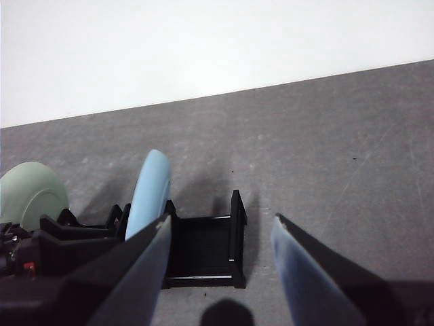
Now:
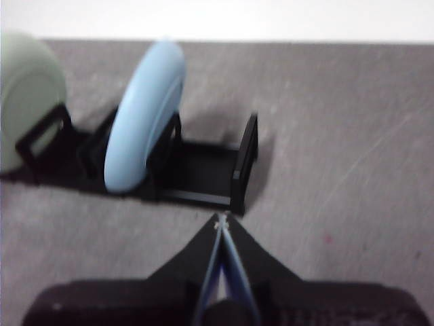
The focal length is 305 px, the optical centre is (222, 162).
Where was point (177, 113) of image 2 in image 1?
[169, 199]
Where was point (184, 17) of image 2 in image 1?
[154, 85]
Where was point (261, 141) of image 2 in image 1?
[247, 203]
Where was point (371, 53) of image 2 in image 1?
[329, 89]
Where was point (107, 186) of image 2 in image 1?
hidden
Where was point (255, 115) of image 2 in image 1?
[237, 190]
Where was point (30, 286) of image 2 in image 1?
out of view
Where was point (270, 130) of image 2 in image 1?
[253, 189]
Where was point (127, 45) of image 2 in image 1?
[108, 118]
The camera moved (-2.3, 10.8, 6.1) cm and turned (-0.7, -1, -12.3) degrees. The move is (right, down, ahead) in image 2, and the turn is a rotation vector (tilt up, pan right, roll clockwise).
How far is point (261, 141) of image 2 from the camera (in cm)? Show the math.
Same point in image 1: (247, 203)
Lens distortion: small
With the camera's turn undone = (247, 203) rotated by (0.7, 1, 12.3) degrees = (243, 204)
Disparity in y = 204 - 141 = 63 px
Pixels from centre = 204 - 162 = 42 px
Depth = (focal length × move down - pixels from centre × move ahead) / disparity = (305 × 10.8 - 42 × 6.1) / 63 = (3294 - 256.2) / 63 = 3037.8 / 63 = 48.2 cm
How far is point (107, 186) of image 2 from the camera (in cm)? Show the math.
Same point in image 1: hidden, so can't triangulate
Depth by eye ≈ 33.5 cm
